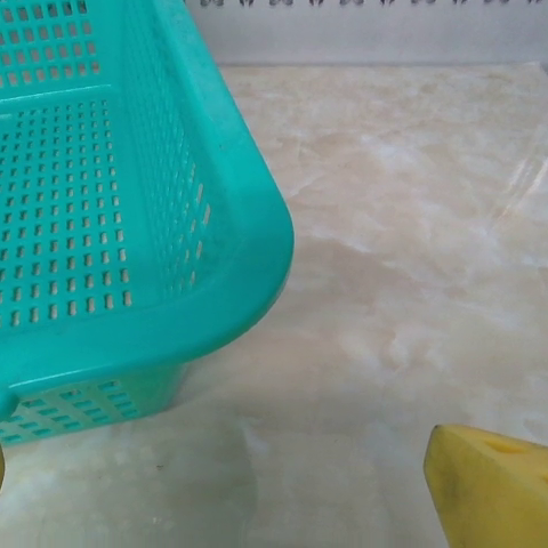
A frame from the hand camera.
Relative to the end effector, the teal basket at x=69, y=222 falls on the left.
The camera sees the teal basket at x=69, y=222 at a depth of 0.258 metres.
